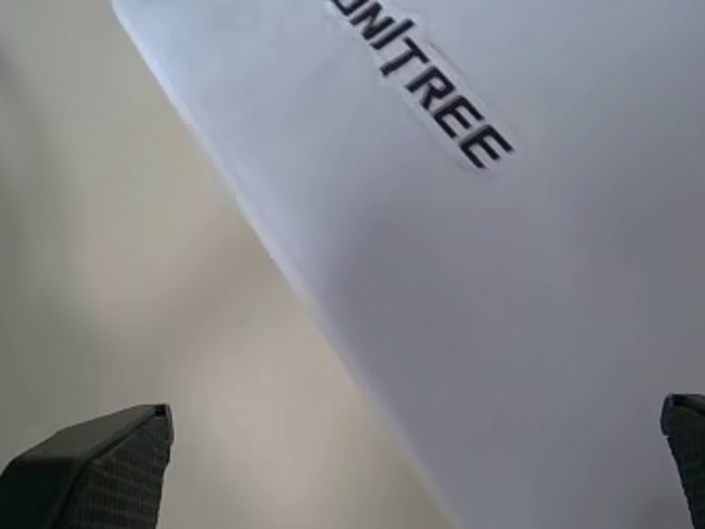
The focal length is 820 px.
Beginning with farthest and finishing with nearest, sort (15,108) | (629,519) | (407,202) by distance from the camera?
(15,108) → (407,202) → (629,519)

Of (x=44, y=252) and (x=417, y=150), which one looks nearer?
(x=417, y=150)

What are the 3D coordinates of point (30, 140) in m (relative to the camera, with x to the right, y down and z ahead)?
(-0.103, -0.040, 0.268)

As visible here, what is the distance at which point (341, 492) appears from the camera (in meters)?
0.163

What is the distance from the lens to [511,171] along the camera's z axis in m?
0.131

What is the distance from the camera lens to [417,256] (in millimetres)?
136

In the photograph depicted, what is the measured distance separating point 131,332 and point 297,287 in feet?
0.272

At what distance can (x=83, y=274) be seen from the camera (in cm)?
23.5

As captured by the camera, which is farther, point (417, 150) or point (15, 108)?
point (15, 108)

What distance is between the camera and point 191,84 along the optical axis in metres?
0.181

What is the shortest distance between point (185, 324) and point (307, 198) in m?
0.067

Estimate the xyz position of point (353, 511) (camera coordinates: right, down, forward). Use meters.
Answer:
(0.000, 0.050, 0.160)

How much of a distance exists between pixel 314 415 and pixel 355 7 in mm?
82

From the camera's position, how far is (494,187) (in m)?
0.132

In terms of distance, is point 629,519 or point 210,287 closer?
point 629,519

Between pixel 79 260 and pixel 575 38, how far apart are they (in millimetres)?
159

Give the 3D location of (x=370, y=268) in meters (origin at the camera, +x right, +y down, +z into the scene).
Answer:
(0.003, 0.001, 0.141)

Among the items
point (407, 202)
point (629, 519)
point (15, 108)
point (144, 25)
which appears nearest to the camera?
point (629, 519)

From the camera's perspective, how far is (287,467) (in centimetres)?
17.3

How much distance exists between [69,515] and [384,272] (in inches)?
3.16

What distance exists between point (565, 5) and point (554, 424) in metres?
0.068

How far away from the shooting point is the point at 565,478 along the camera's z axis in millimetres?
108

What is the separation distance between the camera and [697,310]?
0.352 feet
